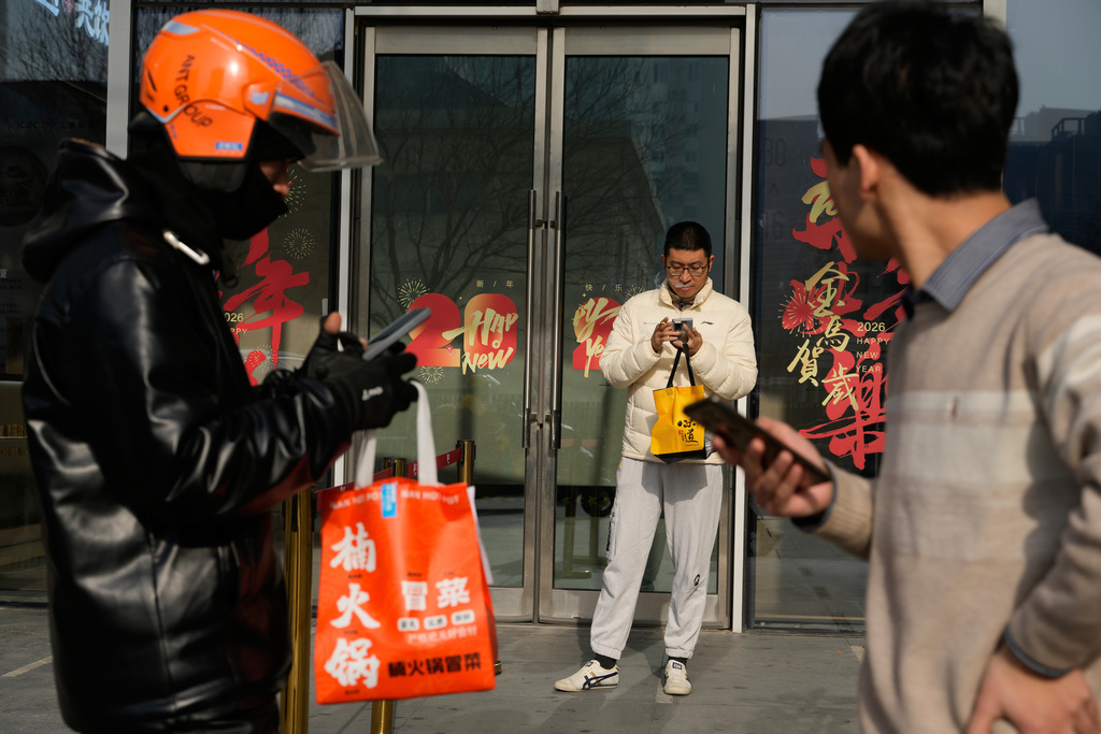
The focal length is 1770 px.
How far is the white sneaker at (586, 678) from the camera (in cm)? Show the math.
Edge pixels: (554, 683), (619, 676)
Actual size across the view ≈ 24.0 cm
Apparent size = √((619 − 554)² + (683 − 676)²) = 65 px
Depth = focal length × actual size / apparent size = 1770 × 24.0 / 65 = 653.5 cm
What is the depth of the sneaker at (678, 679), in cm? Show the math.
Edge pixels: (676, 659), (676, 695)
Actual size across the view ≈ 13.4 cm
Apparent size = 695 − 659 = 36 px
Depth = focal length × actual size / apparent size = 1770 × 13.4 / 36 = 658.8 cm
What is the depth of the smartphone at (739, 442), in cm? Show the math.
Edge pixels: (690, 404), (823, 483)
Actual size across the view ≈ 17.1 cm
Apparent size = √((823 − 690)² + (483 − 404)²) = 155 px
Depth = focal length × actual size / apparent size = 1770 × 17.1 / 155 = 195.3 cm
